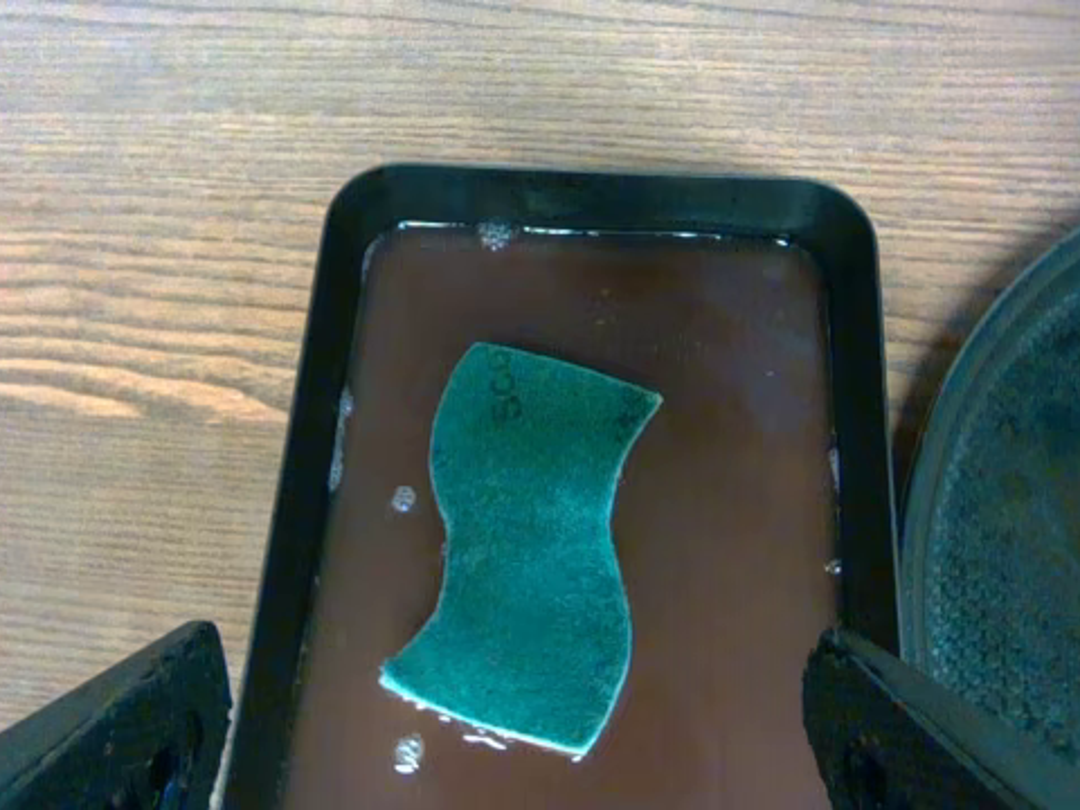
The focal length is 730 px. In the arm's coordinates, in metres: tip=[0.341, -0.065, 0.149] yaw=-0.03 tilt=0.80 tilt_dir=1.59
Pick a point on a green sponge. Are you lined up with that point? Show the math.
Green sponge: at (514, 662)
Spot straight below the gripper: (529, 664)
Error right in the image ~ -0.004 m
Error up in the image ~ 0.000 m
Image right, in the arm's axes = (cos(yaw), sin(yaw)) = (cos(-0.03), sin(-0.03)) = (1.000, -0.030)
Image up, in the arm's axes = (-sin(yaw), cos(yaw)) = (0.030, 1.000)
Move = error right * image right + error up * image up = -0.004 * (1.000, -0.030) + 0.000 * (0.030, 1.000) = (-0.004, 0.000) m
Target = tip + move = (0.341, -0.065) + (-0.004, 0.000) = (0.337, -0.065) m
Distance to move = sqrt((-0.004)**2 + 0.000**2) = 0.004 m
Lined up (within 0.02 m)? 0.004 < 0.02, so yes
